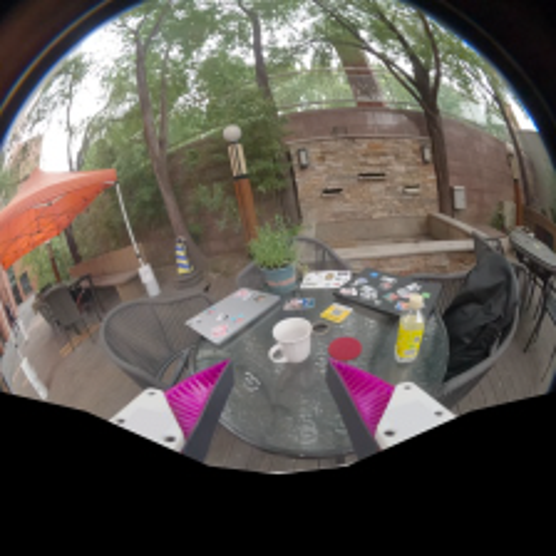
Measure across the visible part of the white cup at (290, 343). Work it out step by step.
Actual span ≈ 11.0 cm
Edges: (290, 318), (290, 361)
Span in pixels = 361 − 318 = 43 px
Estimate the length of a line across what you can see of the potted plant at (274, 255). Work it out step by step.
Actual span ≈ 16.6 cm
Edges: (251, 254), (293, 256)
Span in pixels = √((293 − 251)² + (256 − 254)²) = 42 px
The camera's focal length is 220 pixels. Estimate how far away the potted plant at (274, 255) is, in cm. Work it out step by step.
Distance from the camera = focal length × actual span ÷ span in pixels = 220 × 16.6 ÷ 42 = 87.0 cm
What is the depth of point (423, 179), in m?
2.848
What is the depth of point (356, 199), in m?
3.236
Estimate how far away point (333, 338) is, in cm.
58.5
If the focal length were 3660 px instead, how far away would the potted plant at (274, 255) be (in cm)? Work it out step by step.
Distance from the camera = focal length × actual span ÷ span in pixels = 3660 × 16.6 ÷ 42 = 1446.6 cm
